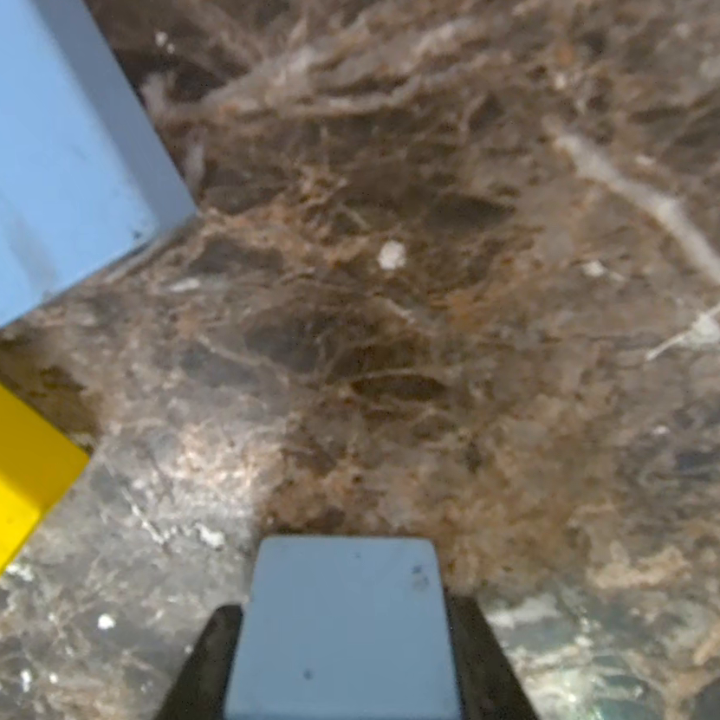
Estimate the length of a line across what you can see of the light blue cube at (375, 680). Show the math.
True size: about 3.0 cm
Edge pixels: (230, 680), (457, 680)
Size in pixels = 457 - 230 = 227 px
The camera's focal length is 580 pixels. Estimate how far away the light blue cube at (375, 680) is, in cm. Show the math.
Distance = focal length * true size / size in pixels = 580 * 3.0 / 227 = 7.7 cm
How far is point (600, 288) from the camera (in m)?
0.085
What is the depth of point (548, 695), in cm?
10.6
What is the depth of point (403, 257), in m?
0.086
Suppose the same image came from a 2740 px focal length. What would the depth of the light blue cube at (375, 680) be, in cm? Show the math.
Distance = focal length * true size / size in pixels = 2740 * 3.0 / 227 = 36.2 cm
